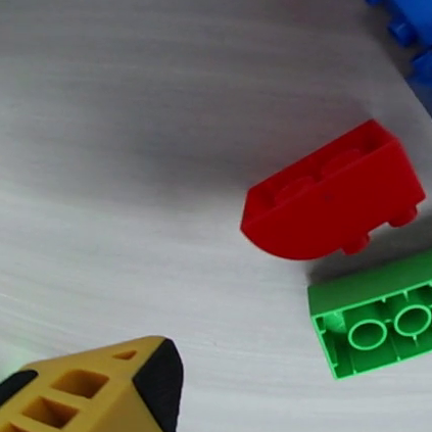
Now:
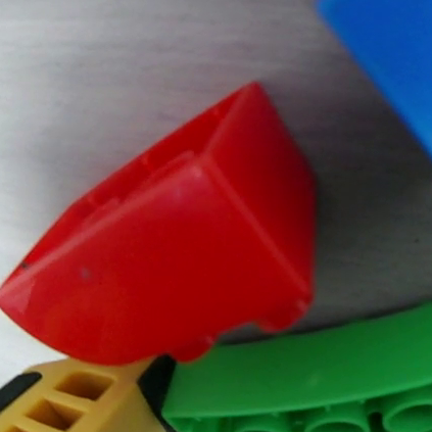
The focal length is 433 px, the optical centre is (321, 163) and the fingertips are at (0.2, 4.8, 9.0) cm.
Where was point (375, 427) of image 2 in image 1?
out of view
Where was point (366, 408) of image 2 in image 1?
[430, 294]
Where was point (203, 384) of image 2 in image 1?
[338, 288]
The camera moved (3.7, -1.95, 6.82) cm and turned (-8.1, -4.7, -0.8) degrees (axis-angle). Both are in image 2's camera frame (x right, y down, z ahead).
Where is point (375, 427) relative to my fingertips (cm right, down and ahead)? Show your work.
Match in image 1: out of view, so can't triangulate
Depth by eye ≈ 8.2 cm
Right of the camera ≈ 1.2 cm
Down from the camera ≈ 5.9 cm
From the fingertips = (right, down, depth) - fingertips = (1.2, 5.9, 8.2) - (0.2, 4.8, 9.0) = (1.0, 1.1, -0.8) cm
Between the fingers? yes
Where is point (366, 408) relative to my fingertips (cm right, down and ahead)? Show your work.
Match in image 1: (430, 294)
Lens distortion: too large to triangulate
Depth by eye ≈ 7.5 cm
Right of the camera ≈ 0.9 cm
Down from the camera ≈ 4.9 cm
From the fingertips = (right, down, depth) - fingertips = (0.9, 4.9, 7.5) - (0.2, 4.8, 9.0) = (0.7, 0.1, -1.5) cm
Between the fingers? yes
